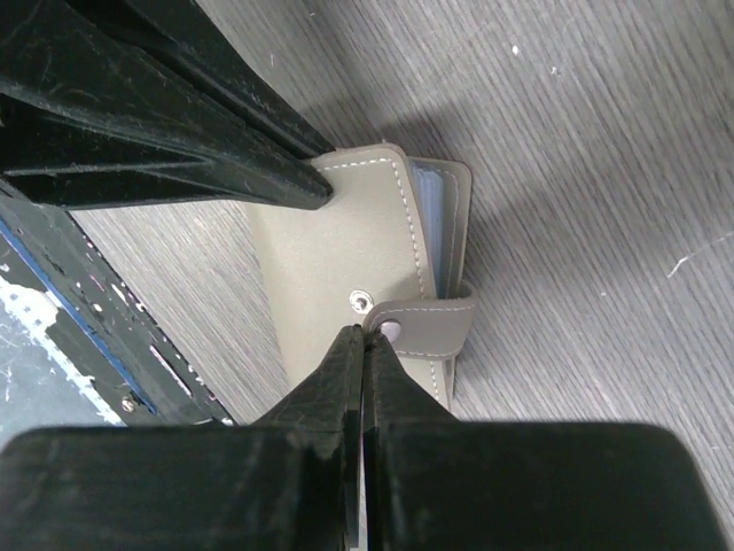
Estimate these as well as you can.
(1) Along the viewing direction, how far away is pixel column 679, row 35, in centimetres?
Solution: approx. 11.6 cm
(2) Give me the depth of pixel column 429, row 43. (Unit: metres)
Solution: approx. 0.141 m
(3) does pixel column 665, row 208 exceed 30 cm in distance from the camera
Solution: no
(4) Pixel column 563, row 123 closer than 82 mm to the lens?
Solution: no
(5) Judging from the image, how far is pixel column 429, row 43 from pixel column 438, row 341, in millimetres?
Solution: approx. 87 mm
